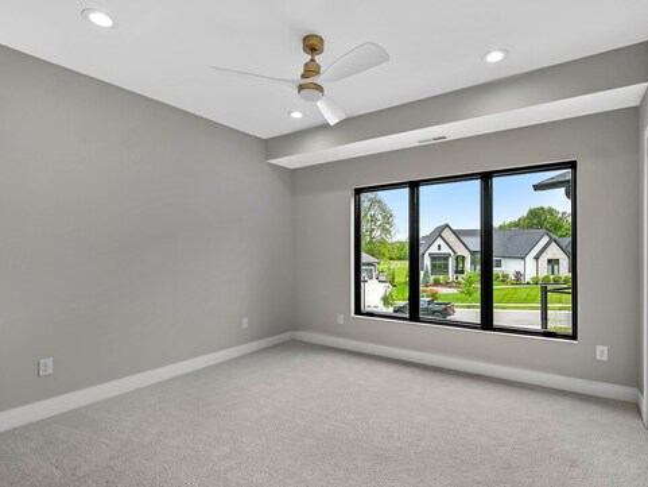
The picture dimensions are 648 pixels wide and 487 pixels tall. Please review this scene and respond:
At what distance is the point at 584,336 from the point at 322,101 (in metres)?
2.85

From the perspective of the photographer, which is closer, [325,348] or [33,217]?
[33,217]

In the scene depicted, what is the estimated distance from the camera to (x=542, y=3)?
222 cm

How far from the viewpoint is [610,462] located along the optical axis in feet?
7.16

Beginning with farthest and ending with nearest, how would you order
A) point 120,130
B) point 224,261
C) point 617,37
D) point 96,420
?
point 224,261
point 120,130
point 96,420
point 617,37

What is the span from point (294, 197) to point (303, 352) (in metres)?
2.01

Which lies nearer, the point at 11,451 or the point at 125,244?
the point at 11,451

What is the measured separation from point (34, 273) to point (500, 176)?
3.97 m

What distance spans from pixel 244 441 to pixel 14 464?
129 cm

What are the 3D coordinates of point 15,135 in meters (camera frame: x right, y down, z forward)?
(-2.16, -0.76, 2.98)

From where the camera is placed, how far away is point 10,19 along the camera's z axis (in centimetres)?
262

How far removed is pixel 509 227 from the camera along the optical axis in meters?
3.69

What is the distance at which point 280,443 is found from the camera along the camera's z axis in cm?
258

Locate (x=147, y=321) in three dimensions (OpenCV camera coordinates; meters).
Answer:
(-1.59, 0.71, 3.74)

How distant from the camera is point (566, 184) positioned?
11.1 ft

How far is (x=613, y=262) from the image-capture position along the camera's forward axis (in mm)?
3010

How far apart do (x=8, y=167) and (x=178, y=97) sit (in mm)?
1427

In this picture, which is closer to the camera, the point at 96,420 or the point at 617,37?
the point at 617,37

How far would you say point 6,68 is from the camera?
2.95 meters

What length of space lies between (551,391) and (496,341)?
1.99ft

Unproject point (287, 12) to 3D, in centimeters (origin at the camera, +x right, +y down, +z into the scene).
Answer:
(-21, -139, 241)

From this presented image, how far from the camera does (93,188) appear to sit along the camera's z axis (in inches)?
133

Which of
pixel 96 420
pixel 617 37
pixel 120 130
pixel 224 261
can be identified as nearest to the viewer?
pixel 617 37
